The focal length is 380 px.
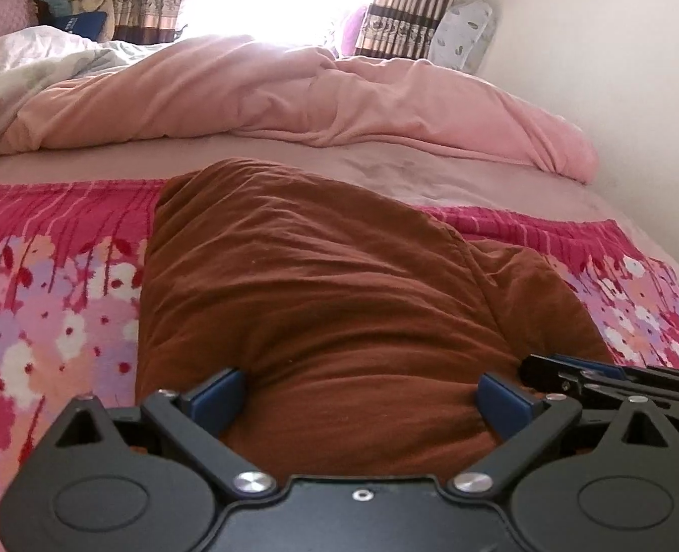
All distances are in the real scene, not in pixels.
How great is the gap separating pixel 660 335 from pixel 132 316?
602mm

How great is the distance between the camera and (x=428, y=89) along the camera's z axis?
74.5 centimetres

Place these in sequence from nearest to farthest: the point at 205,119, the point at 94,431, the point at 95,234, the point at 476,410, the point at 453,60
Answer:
the point at 94,431 → the point at 476,410 → the point at 95,234 → the point at 205,119 → the point at 453,60

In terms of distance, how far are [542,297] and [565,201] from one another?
628 mm

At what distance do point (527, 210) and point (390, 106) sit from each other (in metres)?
0.329

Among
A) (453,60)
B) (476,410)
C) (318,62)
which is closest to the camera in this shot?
(476,410)

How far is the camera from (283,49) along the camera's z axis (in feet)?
1.968

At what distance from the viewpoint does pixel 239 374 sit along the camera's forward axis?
140 millimetres

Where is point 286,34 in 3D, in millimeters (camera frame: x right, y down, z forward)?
(-416, -1760, 2334)

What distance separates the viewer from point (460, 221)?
42.9 cm

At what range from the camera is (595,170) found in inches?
32.47

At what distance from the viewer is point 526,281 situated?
0.215 m

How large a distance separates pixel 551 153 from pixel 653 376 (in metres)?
0.802

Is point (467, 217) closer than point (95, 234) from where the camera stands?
No

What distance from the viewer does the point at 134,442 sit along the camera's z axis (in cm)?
8.3

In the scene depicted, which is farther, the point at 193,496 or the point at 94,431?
the point at 94,431

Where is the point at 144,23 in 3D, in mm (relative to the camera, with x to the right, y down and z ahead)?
(-1103, -1382, 1518)

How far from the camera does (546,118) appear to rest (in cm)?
77.1

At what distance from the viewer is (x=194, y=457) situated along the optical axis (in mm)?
67

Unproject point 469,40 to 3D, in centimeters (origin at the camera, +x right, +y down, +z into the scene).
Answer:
(77.8, -147.6, 191.8)

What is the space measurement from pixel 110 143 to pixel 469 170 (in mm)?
645

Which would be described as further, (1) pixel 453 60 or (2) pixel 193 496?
(1) pixel 453 60

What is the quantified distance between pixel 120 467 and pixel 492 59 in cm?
249.4
